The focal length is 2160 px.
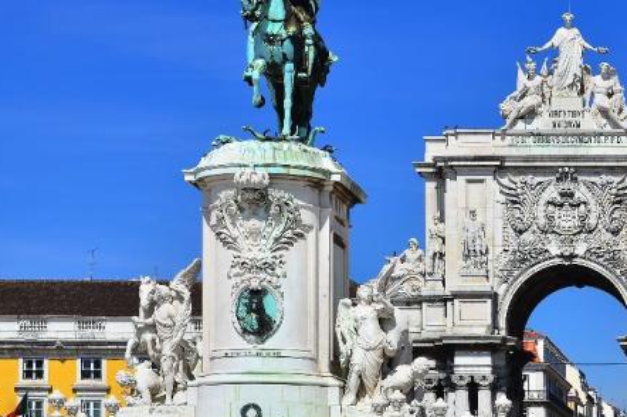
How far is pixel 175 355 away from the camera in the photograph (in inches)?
1109

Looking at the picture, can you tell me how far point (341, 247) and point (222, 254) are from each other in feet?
5.80

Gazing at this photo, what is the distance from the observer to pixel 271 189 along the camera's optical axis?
2756cm

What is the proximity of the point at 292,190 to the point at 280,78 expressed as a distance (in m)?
1.66

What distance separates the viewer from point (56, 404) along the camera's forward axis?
89.1 feet

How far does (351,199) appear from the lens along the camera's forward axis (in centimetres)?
2908

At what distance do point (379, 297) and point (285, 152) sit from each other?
2.22 m

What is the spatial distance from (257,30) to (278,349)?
4245mm

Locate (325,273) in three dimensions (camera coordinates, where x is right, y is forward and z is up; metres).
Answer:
(0.15, 27.72, -0.83)

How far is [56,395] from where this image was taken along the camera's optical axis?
2704 cm

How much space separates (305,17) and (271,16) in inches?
21.6

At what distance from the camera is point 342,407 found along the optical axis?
2733cm

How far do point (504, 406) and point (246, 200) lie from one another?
14.0 feet

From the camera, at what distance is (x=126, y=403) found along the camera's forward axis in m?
28.6

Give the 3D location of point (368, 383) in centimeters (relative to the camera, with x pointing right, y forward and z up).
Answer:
(69, 2748, -223)

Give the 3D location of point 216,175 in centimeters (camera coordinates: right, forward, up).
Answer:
(-124, 2786, 43)

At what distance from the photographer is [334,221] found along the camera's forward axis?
28173 mm

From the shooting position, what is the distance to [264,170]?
1086 inches
